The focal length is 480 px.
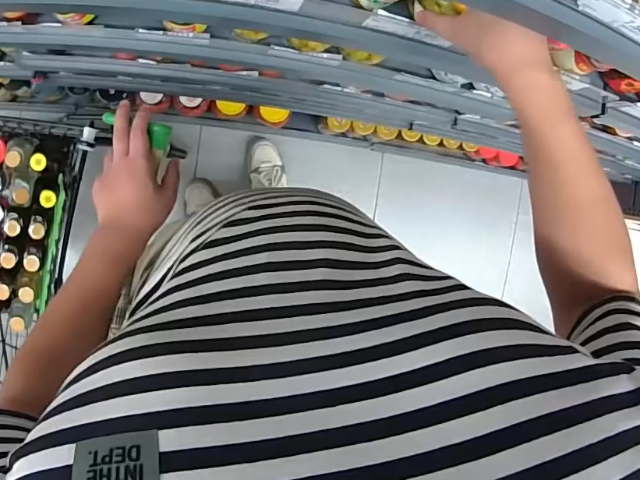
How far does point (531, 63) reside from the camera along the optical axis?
0.35m

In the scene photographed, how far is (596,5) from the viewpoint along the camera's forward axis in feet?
0.93

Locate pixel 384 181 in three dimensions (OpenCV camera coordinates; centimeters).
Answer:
(21.1, -18.9, 155.4)

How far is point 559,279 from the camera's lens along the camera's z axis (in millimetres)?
404

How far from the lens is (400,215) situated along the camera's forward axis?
5.283 feet

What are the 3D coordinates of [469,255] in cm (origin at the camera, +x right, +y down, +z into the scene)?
(52.4, 5.5, 163.4)

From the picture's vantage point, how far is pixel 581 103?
57.2 cm

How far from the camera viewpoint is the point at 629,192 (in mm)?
1386

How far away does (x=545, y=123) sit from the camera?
1.154ft

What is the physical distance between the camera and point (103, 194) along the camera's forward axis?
0.50 metres

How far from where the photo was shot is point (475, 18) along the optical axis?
37.0 centimetres
